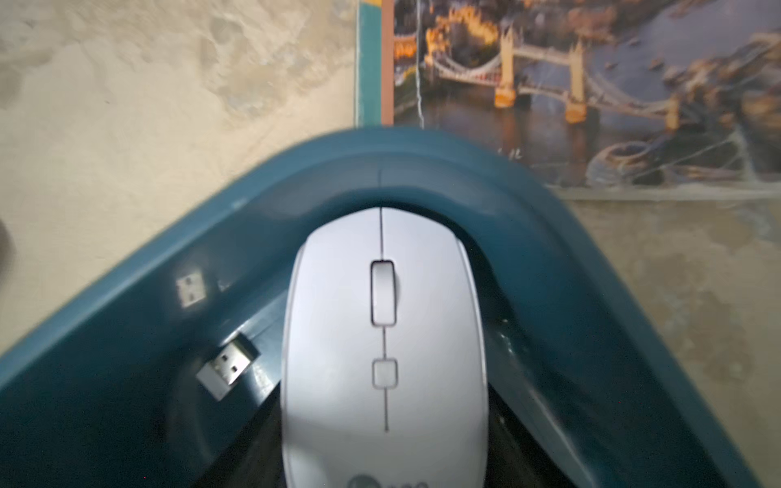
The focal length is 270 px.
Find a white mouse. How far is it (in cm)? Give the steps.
Position in the image: (386, 387)
Edges: (283, 347), (483, 347)
Apparent size = 483 - 283 = 200 px
True size ≈ 5.3 cm
Depth = focal length · true size / apparent size = 270 · 5.3 / 200 = 7.2 cm
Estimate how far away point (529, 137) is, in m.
0.108
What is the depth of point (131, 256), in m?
0.061
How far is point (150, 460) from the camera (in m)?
0.103
